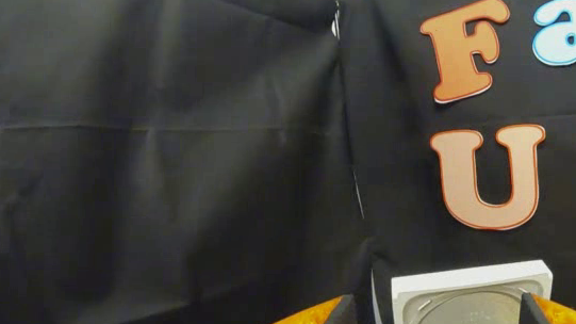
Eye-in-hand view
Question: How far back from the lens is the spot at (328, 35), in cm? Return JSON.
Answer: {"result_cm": 112.2}

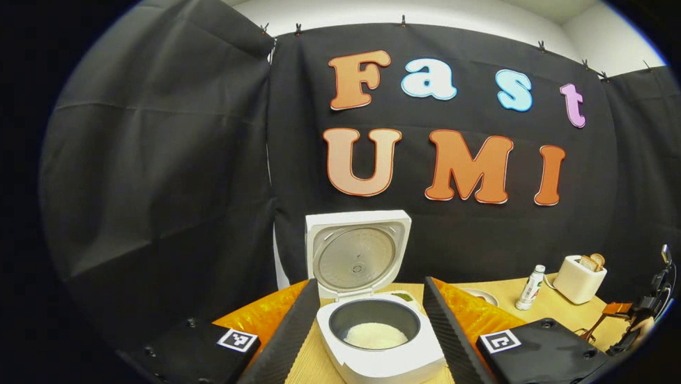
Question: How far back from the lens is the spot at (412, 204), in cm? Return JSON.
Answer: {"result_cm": 85.9}

